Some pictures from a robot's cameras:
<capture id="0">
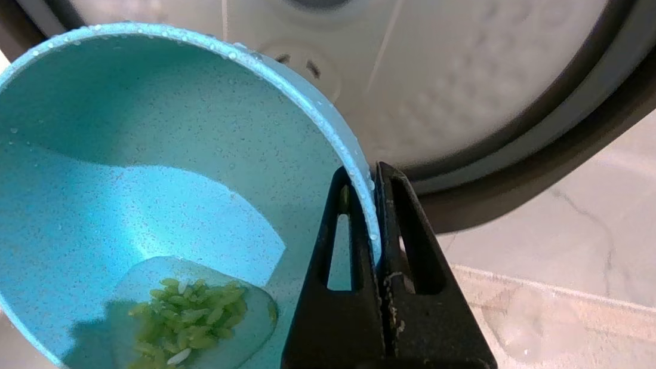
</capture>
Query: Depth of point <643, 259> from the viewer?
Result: approximately 39.2 centimetres
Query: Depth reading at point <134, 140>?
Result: approximately 15.7 centimetres
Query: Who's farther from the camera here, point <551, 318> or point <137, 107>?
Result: point <551, 318>
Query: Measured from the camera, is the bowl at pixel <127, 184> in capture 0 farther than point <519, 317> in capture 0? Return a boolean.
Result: false
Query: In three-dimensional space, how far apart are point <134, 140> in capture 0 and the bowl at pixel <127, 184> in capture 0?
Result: approximately 2.2 centimetres
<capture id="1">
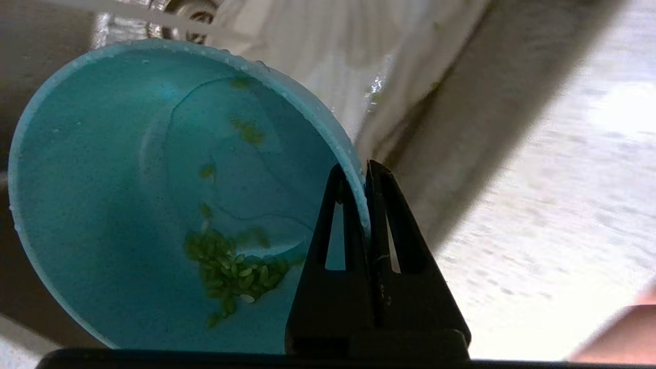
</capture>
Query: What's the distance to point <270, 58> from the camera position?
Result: approximately 35.3 centimetres
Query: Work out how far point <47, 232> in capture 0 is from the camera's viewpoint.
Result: approximately 15.0 centimetres
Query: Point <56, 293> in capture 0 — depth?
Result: approximately 15.1 centimetres
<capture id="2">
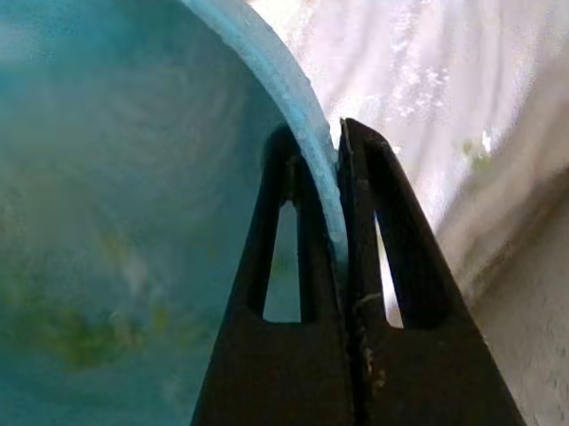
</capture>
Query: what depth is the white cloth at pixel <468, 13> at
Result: approximately 34.3 centimetres
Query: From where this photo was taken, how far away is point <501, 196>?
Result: approximately 37.1 centimetres
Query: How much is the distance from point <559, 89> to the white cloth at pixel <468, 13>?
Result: approximately 6.8 centimetres
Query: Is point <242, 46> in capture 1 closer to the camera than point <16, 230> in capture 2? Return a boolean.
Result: false
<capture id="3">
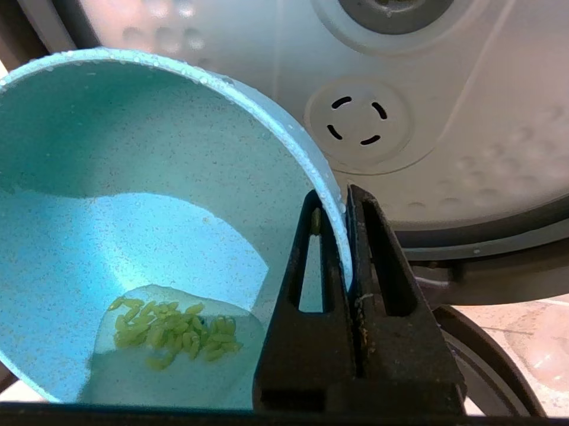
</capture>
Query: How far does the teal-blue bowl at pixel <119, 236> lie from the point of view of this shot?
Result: approximately 17.0 centimetres
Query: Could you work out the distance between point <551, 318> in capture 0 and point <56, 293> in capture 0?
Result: approximately 48.0 centimetres
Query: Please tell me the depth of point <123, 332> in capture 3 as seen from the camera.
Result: approximately 16.7 centimetres
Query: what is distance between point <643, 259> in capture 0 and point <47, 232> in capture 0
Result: approximately 50.5 centimetres
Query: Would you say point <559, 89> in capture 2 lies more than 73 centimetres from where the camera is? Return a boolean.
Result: false
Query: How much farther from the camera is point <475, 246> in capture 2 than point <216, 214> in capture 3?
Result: 22.0 centimetres
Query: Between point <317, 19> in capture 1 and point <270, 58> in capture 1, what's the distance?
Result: approximately 6.3 centimetres
